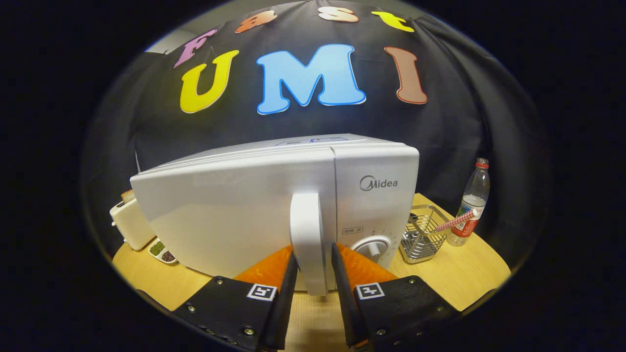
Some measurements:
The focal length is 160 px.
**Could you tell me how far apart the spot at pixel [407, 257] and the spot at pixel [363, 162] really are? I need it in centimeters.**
24.8 centimeters.

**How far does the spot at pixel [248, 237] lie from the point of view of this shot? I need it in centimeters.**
13.4 centimeters.

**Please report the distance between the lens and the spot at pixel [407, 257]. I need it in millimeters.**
227 millimeters.

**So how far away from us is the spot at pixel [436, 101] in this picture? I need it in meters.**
0.389 meters.

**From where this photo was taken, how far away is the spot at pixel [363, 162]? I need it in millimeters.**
109 millimeters.

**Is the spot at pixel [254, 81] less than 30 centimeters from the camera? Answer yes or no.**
No.

